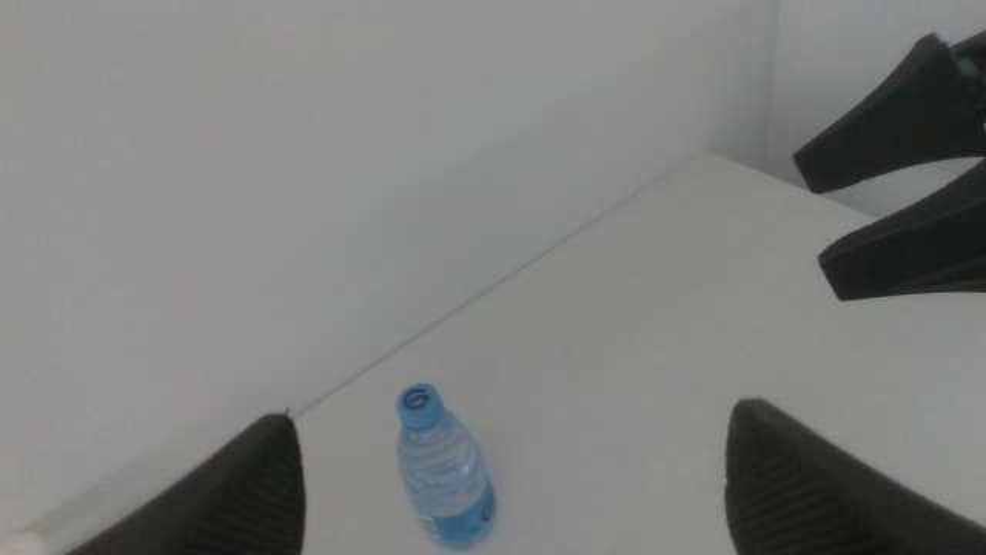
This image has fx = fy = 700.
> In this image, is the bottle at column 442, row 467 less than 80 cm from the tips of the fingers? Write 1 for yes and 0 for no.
1
